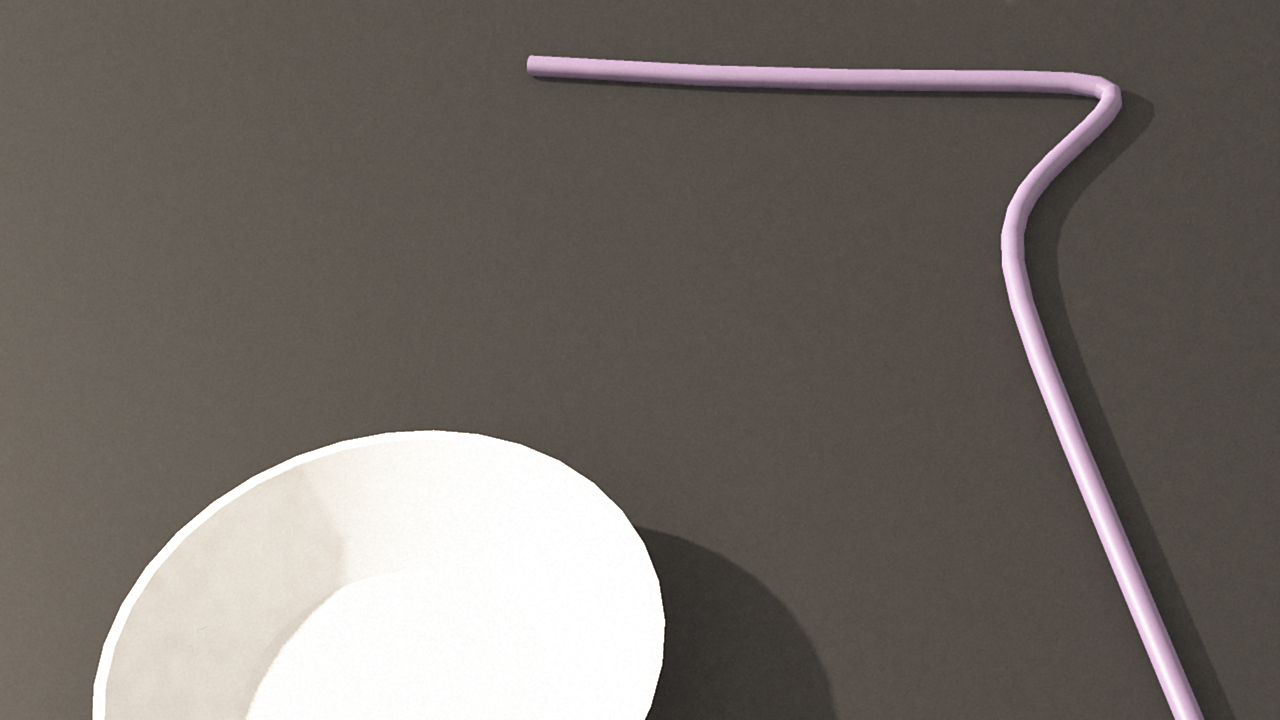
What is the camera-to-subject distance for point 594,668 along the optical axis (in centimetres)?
63.9

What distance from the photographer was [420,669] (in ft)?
2.15

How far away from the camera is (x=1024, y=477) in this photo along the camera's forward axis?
2.210 feet

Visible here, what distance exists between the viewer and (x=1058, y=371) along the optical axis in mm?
692

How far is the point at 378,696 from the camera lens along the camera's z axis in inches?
25.67

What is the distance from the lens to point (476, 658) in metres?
0.66

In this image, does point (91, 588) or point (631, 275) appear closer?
point (91, 588)

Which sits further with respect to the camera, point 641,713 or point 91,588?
point 91,588

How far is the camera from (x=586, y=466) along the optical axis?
699 mm

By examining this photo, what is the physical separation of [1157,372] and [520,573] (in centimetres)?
18.6

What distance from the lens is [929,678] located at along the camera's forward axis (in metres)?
0.64

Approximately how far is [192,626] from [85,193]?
20.1cm

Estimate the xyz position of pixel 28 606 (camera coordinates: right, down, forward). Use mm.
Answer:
(-171, 69, 696)

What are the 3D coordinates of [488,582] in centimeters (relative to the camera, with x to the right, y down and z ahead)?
(-4.1, 6.0, 67.1)

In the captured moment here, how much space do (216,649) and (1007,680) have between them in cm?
20.9

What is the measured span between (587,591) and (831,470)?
8.0 cm

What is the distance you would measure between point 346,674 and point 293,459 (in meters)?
0.06

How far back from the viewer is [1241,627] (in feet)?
2.07

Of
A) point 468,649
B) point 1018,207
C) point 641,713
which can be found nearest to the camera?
point 641,713

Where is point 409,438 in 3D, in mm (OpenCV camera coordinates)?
(-63, 22, 684)

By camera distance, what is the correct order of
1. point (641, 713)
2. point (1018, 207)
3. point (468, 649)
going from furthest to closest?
point (1018, 207), point (468, 649), point (641, 713)

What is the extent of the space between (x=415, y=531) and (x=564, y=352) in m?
0.08
